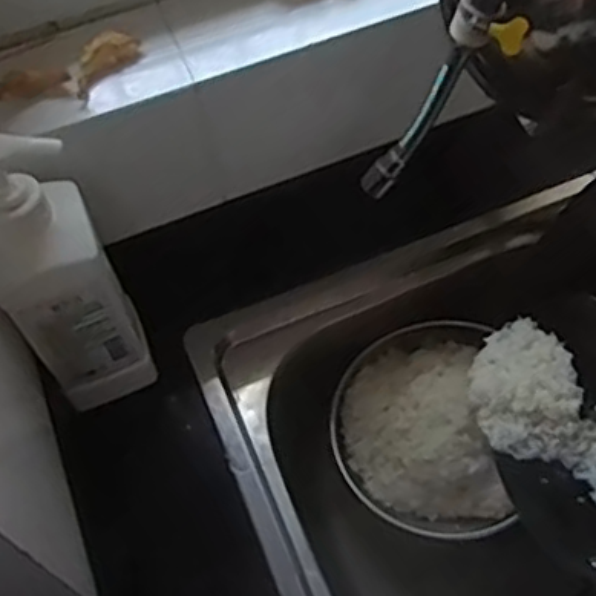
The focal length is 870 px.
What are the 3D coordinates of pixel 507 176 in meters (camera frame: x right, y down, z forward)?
(0.245, -0.141, 0.999)

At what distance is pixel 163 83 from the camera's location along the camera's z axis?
0.642m

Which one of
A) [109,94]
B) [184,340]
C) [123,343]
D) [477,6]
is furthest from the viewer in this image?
[184,340]

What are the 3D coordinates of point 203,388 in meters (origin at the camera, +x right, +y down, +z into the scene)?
(-0.083, 0.079, 0.764)

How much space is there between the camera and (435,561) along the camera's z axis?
2.764 feet

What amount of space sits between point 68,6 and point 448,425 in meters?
0.464

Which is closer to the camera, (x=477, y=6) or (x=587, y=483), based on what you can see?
(x=477, y=6)

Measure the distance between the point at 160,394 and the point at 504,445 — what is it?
0.947 feet

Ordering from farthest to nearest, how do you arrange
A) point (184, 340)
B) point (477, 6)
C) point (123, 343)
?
point (184, 340) > point (123, 343) > point (477, 6)

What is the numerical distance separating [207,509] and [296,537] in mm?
76

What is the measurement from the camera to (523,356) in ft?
2.324

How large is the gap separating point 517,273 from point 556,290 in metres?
0.047

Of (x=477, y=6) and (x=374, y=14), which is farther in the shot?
(x=374, y=14)

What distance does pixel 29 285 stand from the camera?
1.953ft

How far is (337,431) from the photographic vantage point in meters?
0.830

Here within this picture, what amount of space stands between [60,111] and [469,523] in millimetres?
493

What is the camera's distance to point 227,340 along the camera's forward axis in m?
0.772

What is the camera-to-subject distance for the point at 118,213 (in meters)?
0.704

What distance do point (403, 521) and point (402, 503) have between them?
0.64 inches

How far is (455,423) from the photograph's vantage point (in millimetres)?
757

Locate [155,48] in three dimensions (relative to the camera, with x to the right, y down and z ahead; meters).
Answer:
(-0.107, -0.188, 0.653)

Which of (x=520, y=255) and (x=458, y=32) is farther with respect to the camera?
(x=520, y=255)

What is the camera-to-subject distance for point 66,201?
2.002ft
